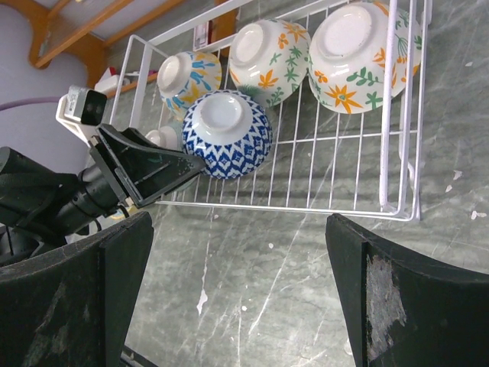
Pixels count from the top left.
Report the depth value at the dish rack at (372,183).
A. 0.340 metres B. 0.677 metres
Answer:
A. 0.340 metres
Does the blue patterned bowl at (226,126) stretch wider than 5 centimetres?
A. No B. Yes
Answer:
B. Yes
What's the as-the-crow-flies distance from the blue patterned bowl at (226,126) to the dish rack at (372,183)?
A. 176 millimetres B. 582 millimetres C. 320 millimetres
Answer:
A. 176 millimetres
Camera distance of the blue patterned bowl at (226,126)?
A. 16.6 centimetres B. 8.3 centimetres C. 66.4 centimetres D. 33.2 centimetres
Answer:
D. 33.2 centimetres
